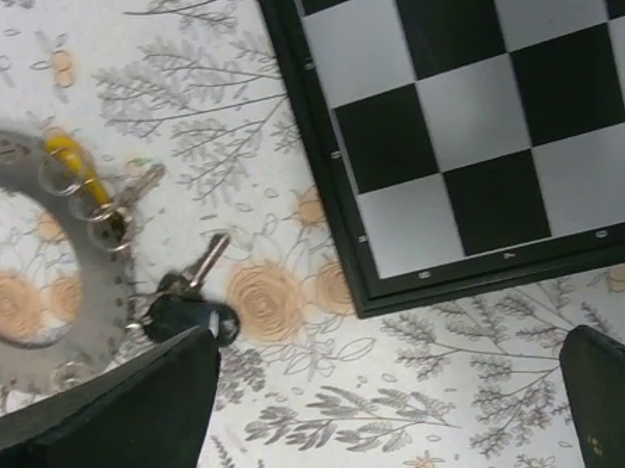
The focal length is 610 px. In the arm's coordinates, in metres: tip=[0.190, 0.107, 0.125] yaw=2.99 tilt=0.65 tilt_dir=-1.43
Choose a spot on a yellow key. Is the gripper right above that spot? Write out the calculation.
Yellow key: pixel (62, 146)
Spot straight below the gripper: (445, 247)
Offset right in the image: about -0.187 m
Offset up in the image: about 0.038 m
Image right, in the arm's axes = (cos(yaw), sin(yaw)) = (cos(2.99), sin(2.99)) = (-0.989, 0.151)
Image up, in the arm's axes = (-sin(yaw), cos(yaw)) = (-0.151, -0.989)
Move = offset right * image right + offset up * image up = -0.187 * (-0.989, 0.151) + 0.038 * (-0.151, -0.989) = (0.179, -0.066) m
New position = tip + move = (0.190, 0.107) + (0.179, -0.066) = (0.369, 0.041) m
Length of the move = sqrt(0.179^2 + (-0.066)^2) = 0.191 m
Lined up (within 0.02 m)? 0.191 >= 0.02, so no
